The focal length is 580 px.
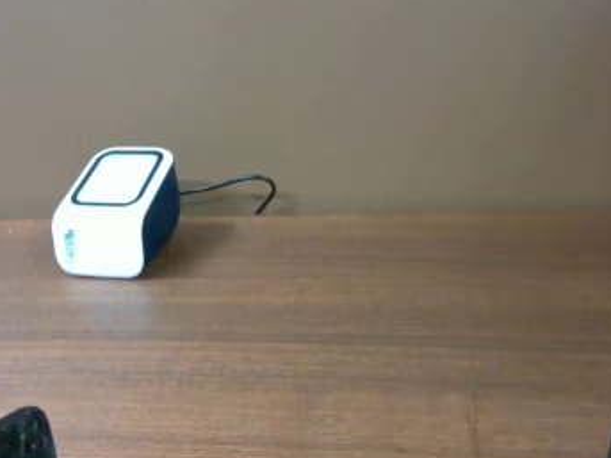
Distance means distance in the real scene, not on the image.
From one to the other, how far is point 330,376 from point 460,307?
130 millimetres

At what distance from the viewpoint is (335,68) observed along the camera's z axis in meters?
0.583

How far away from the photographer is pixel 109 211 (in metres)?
0.523

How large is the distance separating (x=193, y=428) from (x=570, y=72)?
47.7 cm

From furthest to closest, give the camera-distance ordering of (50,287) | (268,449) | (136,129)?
(136,129) → (50,287) → (268,449)

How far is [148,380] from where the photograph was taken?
15.95 inches

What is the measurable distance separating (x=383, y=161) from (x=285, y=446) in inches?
14.07

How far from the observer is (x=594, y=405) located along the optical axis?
0.350 metres

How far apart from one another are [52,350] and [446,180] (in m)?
0.413

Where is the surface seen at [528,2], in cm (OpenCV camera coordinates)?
(21.1, -21.5, 53.5)

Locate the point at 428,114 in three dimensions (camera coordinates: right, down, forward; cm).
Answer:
(12.8, -11.8, 59.4)

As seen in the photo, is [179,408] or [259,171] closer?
[179,408]

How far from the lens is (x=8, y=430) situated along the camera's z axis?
0.085 meters

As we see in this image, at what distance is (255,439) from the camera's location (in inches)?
13.67

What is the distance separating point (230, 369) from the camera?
1.341 ft

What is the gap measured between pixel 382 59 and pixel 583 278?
0.281 metres

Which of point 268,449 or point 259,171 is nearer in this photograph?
point 268,449

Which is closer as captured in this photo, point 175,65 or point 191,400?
point 191,400

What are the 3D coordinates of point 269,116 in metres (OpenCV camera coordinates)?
(-0.037, -0.119, 0.614)

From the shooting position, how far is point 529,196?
0.620 meters

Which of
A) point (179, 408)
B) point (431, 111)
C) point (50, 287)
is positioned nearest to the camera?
point (179, 408)

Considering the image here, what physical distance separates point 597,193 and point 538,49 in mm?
173

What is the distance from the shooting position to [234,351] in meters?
0.428
